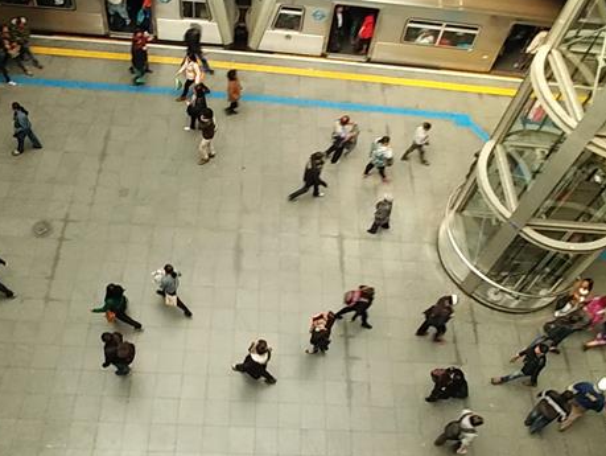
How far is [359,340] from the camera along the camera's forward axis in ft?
41.1

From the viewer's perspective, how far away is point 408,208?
47.4 feet

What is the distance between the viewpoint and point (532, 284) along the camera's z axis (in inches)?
501

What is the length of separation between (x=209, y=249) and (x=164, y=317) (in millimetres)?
1728

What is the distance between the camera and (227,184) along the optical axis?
14235mm

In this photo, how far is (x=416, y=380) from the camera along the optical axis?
12.3 meters

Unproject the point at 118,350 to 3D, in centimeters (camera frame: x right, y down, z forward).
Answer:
(-295, 194, 1052)

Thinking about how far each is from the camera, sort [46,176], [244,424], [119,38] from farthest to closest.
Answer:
[119,38] > [46,176] > [244,424]

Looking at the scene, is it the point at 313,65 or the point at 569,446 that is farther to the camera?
the point at 313,65

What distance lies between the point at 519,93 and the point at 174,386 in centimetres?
758

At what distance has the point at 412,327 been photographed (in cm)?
1286

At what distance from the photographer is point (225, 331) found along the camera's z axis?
12272mm

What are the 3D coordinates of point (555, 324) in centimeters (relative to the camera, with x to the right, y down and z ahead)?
(433, 164, 1173)

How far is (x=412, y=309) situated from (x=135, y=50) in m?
8.37

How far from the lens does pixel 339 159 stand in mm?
14743

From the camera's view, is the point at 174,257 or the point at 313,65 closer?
the point at 174,257

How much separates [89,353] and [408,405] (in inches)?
225

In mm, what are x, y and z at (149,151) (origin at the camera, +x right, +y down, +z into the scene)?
(-3403, -1708, 14448)

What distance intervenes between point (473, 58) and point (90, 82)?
9.60 meters

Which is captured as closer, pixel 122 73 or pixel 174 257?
pixel 174 257

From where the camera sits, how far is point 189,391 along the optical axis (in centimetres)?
1151

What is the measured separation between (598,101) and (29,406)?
9914 mm

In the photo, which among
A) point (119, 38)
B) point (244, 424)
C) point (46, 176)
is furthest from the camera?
point (119, 38)
